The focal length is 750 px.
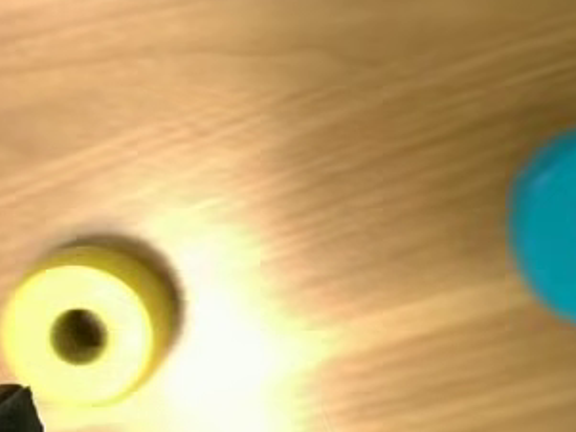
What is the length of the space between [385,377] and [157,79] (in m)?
0.120

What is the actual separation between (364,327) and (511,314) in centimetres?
4.8

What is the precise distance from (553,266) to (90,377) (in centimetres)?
14.1

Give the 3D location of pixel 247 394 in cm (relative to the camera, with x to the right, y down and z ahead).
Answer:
(-1.2, 5.8, 25.1)

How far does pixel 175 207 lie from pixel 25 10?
0.075 metres

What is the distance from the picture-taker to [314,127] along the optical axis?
23.6cm

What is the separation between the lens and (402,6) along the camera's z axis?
0.747 ft

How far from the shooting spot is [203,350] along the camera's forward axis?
25.0 cm

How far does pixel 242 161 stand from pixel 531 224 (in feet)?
0.300

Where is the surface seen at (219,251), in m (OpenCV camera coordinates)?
(-0.021, 0.011, 0.245)

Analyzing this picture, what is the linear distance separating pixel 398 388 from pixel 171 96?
11.9cm

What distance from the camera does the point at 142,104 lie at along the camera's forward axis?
0.786 feet

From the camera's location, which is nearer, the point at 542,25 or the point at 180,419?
the point at 542,25

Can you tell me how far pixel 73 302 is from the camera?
0.753 ft

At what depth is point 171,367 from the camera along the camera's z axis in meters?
0.252

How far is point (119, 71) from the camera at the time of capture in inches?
9.39

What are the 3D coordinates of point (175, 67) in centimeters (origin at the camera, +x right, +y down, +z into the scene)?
(-3.4, -4.6, 23.7)

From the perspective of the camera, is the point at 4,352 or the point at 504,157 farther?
the point at 4,352

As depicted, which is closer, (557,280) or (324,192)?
(557,280)

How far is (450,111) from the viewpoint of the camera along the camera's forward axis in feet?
0.759

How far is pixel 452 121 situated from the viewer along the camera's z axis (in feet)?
0.761
